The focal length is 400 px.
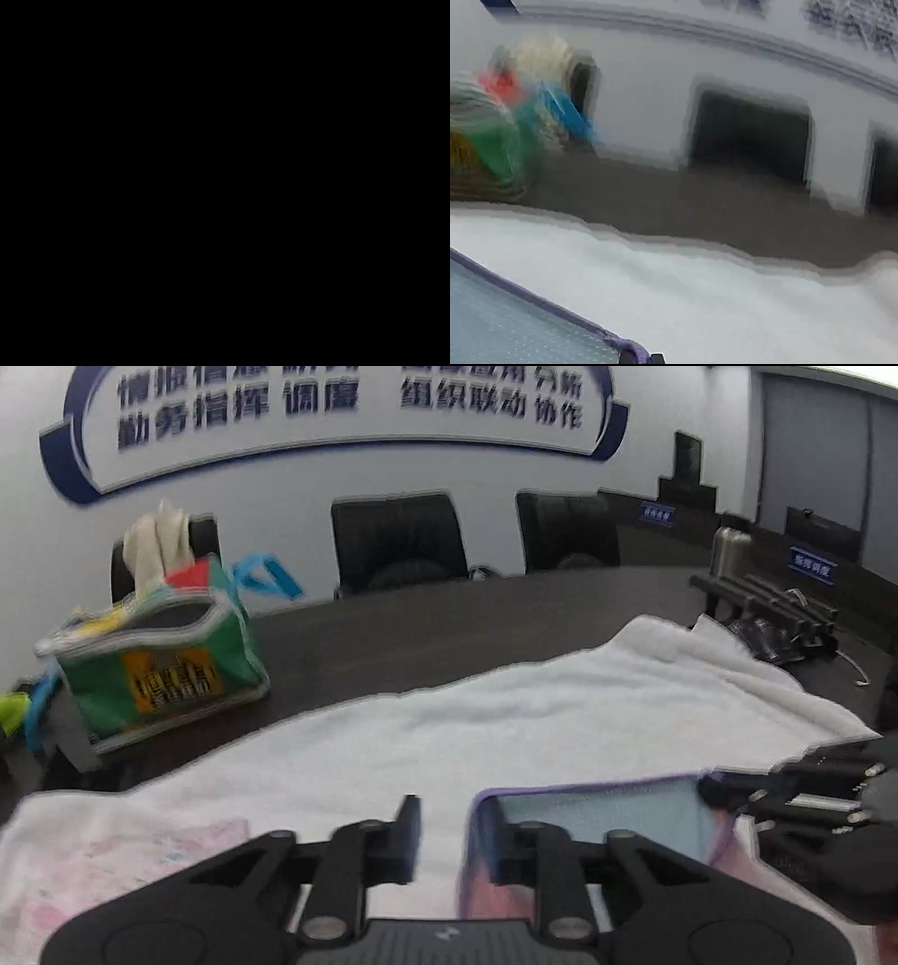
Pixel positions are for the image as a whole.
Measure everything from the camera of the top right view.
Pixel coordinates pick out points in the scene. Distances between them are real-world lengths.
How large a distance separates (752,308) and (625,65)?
84.91 inches

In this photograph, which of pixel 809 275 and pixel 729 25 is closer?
pixel 809 275

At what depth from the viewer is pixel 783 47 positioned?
7.546 feet

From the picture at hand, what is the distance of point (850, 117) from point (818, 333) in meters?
2.297

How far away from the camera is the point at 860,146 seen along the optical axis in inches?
95.21

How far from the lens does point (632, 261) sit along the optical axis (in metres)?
0.445

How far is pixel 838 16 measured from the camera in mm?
2227

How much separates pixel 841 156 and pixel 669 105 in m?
1.123

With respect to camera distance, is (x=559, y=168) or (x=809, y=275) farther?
(x=559, y=168)

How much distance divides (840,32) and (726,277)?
2309mm

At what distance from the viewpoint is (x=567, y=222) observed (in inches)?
20.09

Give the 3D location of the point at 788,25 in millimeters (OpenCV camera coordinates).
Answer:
(689, -974, 2265)

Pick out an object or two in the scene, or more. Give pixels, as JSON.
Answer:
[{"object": "garment", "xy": [492, 325]}]

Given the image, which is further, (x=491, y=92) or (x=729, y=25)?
(x=729, y=25)

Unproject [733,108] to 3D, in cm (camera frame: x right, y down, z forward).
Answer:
(22.8, -28.4, 152.3)

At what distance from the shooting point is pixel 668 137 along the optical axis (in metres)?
2.447

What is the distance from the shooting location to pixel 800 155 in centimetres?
148.0

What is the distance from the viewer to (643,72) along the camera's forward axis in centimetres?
236.4
